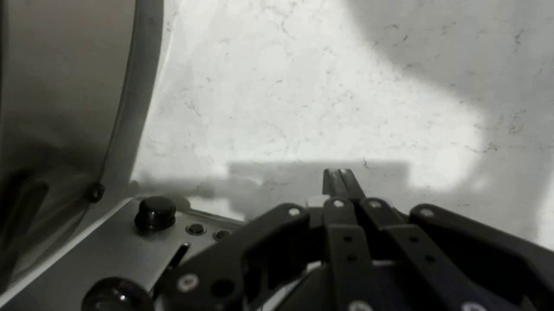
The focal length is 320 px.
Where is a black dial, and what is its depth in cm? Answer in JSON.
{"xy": [155, 212], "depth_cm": 23.7}
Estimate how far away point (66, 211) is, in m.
0.248
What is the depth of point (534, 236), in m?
0.272
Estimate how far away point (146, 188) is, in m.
0.299
